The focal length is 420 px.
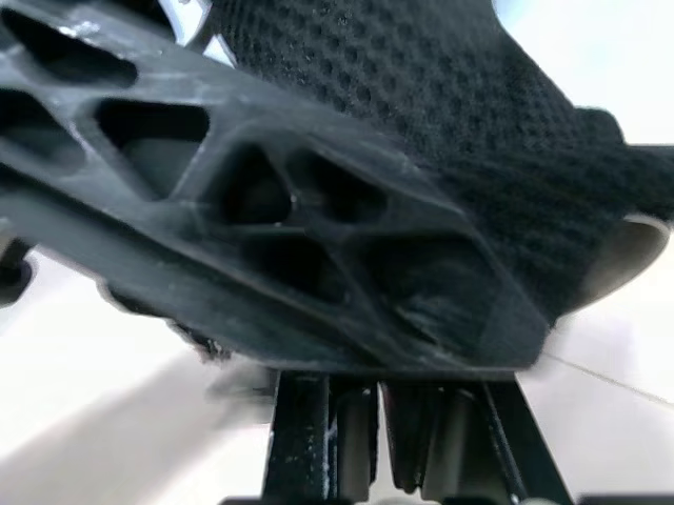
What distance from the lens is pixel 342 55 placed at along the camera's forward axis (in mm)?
67

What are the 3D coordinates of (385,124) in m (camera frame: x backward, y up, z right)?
(-0.067, 0.021, 0.009)

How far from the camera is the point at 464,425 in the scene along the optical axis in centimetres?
6.4

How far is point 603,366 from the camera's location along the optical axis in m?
0.17

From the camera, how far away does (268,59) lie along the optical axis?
69 mm

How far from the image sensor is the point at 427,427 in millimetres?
68

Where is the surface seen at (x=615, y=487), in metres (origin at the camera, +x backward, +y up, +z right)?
(-0.132, -0.076, 0.091)

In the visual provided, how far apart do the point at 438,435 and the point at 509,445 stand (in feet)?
0.04

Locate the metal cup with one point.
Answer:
(632, 247)

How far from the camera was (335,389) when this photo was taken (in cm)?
6.5

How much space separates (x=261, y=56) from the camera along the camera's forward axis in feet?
0.23

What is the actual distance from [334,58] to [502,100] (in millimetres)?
28

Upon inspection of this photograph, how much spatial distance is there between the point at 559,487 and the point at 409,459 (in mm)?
25

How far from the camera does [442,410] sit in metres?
0.07
